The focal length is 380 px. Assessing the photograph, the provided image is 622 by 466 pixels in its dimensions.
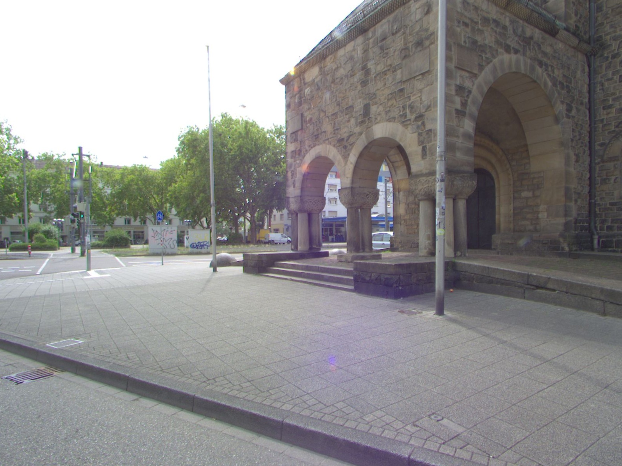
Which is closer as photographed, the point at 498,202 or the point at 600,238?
the point at 600,238

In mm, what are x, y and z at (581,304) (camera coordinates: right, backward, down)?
(4240, -5955, 1080)

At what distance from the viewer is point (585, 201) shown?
1180 centimetres

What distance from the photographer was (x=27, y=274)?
1706 centimetres

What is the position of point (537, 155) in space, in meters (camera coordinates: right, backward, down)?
(6.97, -11.81, -2.31)

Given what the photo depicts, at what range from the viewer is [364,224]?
1141 cm

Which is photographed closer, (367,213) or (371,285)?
(371,285)

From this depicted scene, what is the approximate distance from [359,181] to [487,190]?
20.0ft

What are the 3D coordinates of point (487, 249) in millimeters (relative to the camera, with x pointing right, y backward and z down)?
(6614, -14297, 598)

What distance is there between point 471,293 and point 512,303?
1120mm

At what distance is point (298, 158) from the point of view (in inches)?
528

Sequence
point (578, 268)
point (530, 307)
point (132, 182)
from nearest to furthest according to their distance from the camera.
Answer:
1. point (530, 307)
2. point (578, 268)
3. point (132, 182)

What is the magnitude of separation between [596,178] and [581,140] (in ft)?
4.24

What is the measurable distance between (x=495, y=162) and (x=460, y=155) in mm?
5512

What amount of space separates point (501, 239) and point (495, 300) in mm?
6508

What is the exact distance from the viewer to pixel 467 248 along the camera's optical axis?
8666 millimetres

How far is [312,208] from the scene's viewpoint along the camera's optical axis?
13.5 m

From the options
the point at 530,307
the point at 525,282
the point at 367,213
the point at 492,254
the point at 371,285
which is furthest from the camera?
the point at 492,254

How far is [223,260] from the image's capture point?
1710cm

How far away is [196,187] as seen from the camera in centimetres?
5974

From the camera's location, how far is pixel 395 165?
1652 centimetres

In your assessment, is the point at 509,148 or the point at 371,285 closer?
the point at 371,285

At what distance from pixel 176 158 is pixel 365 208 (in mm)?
75713
